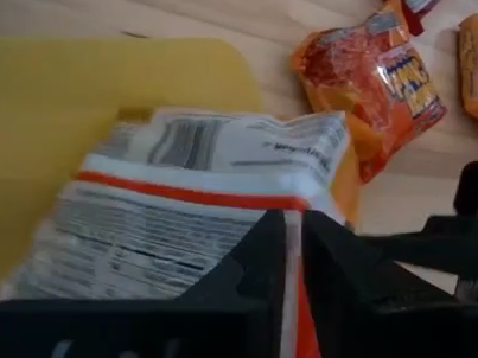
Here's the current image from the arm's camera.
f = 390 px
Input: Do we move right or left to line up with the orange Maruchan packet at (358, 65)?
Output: right
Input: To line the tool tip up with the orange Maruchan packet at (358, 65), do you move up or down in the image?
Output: up
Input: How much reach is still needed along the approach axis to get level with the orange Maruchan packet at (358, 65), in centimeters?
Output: 18.4
